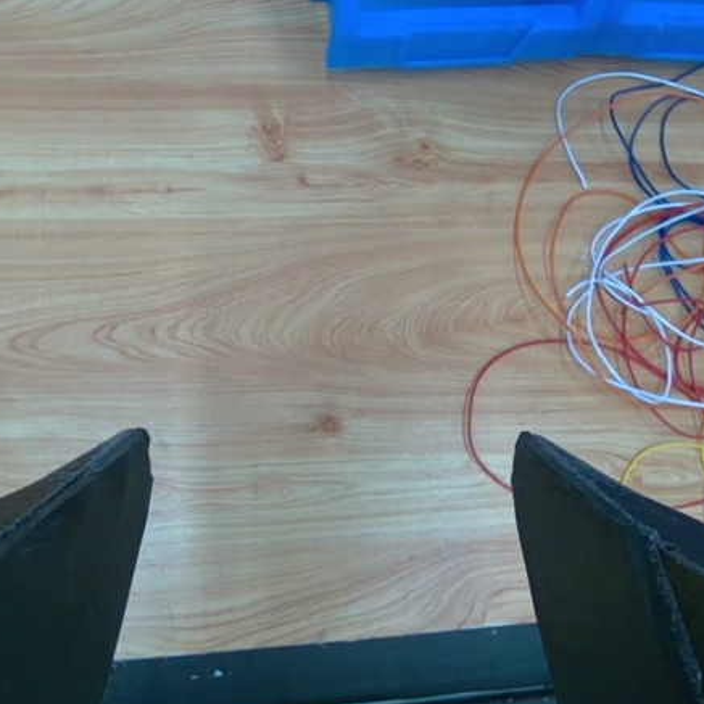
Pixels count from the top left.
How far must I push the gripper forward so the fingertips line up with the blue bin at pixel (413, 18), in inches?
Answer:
about 11.7in
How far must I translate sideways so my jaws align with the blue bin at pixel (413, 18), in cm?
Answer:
right 3.9cm
